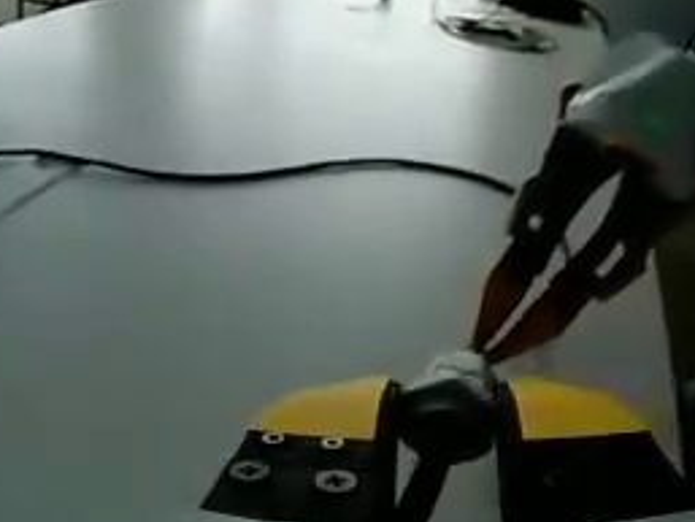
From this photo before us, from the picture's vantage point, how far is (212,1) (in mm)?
1233

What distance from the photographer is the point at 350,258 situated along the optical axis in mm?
472

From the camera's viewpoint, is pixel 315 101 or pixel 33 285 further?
pixel 315 101

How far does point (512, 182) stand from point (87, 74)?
63.5 centimetres

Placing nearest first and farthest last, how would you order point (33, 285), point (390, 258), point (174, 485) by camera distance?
point (174, 485) → point (33, 285) → point (390, 258)

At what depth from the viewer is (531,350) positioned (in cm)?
38.7

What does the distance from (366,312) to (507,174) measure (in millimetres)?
278

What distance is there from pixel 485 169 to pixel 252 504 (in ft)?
1.90

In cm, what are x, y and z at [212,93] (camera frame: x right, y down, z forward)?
(-18.8, -21.9, 74.3)

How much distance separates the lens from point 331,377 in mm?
366

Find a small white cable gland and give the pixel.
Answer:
(452, 401)

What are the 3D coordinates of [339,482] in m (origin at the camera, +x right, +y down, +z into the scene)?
(-0.002, 0.035, 0.087)

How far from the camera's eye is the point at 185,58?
863mm

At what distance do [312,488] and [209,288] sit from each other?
0.36 meters

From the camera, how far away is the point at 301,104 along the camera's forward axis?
28.88 inches

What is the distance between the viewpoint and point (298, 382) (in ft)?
1.18

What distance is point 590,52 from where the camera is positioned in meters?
1.11

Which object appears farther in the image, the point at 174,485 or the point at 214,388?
the point at 214,388
